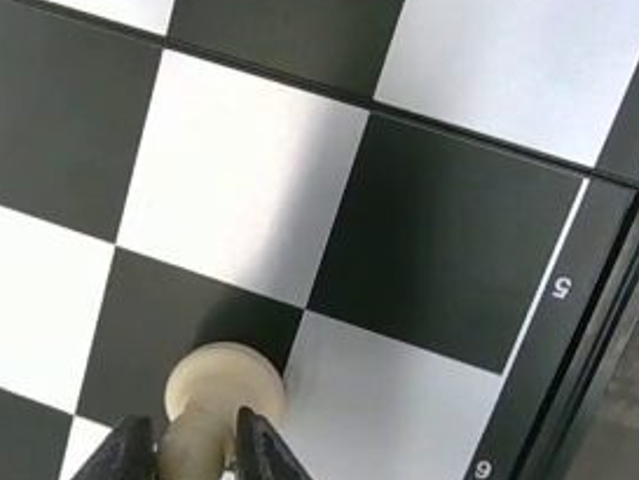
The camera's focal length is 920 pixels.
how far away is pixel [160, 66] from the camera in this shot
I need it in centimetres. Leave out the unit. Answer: 15.3
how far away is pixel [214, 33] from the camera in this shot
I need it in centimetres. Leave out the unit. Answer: 15.1
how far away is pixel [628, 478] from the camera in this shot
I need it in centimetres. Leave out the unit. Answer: 18.2
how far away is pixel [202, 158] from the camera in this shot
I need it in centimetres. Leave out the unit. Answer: 15.6
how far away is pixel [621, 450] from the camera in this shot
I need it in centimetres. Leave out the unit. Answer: 18.1
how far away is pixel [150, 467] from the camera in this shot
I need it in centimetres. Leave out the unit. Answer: 12.2
